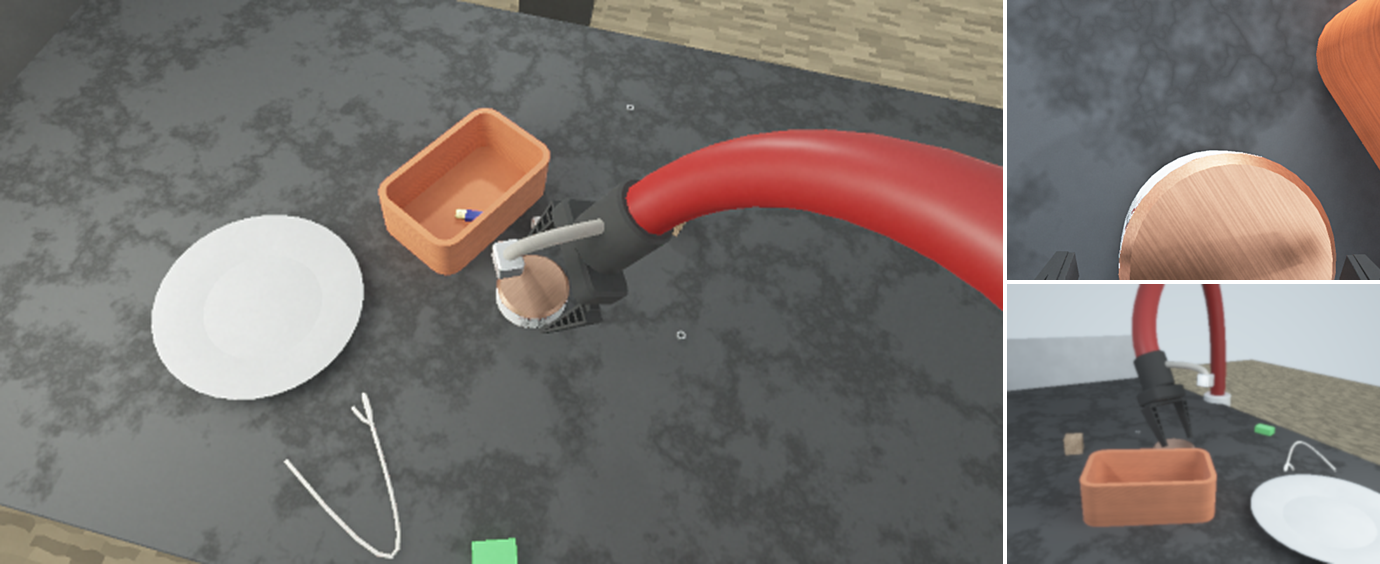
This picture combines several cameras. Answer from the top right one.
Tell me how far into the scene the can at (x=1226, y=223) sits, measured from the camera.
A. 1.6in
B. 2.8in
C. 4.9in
C. 4.9in
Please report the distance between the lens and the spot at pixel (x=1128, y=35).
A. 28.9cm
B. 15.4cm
B. 15.4cm
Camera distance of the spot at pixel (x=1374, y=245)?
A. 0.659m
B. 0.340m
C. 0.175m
C. 0.175m
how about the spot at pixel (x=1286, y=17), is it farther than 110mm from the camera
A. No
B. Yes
B. Yes
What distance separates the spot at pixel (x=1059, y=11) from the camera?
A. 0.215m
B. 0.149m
B. 0.149m
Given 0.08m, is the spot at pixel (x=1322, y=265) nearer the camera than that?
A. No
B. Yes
A. No
